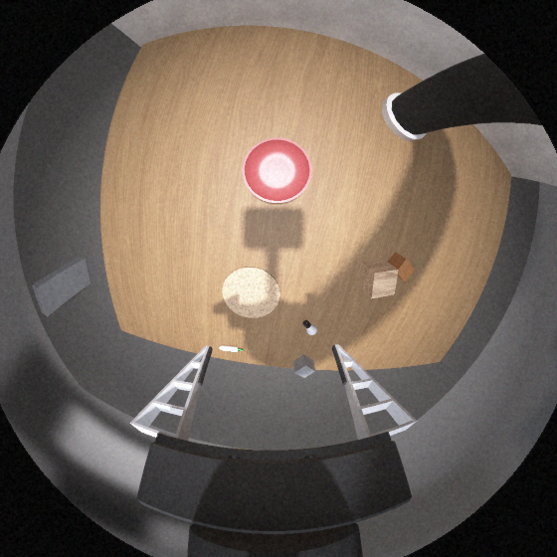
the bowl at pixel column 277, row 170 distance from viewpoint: 23.8 cm
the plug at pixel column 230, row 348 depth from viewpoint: 36.6 cm
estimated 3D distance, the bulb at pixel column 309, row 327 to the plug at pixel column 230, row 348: 16.9 cm
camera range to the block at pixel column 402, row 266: 26.7 cm
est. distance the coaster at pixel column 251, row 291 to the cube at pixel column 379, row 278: 21.0 cm
